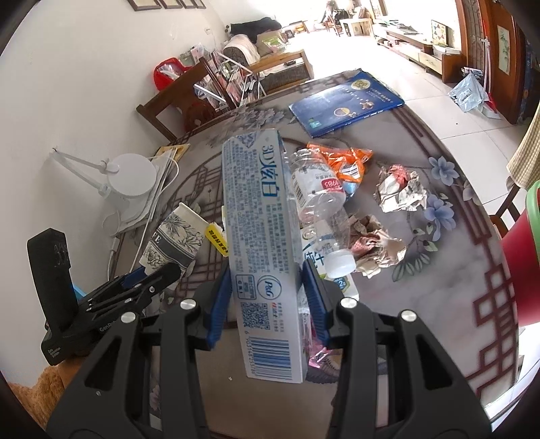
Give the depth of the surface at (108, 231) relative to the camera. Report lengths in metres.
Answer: 0.527m
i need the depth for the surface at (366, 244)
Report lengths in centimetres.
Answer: 20.5cm
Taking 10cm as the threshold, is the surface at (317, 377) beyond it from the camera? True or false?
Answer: true
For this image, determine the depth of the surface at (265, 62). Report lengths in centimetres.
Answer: 159.9cm
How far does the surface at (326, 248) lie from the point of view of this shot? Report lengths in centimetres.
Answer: 23.8cm
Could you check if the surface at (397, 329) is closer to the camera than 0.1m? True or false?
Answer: true
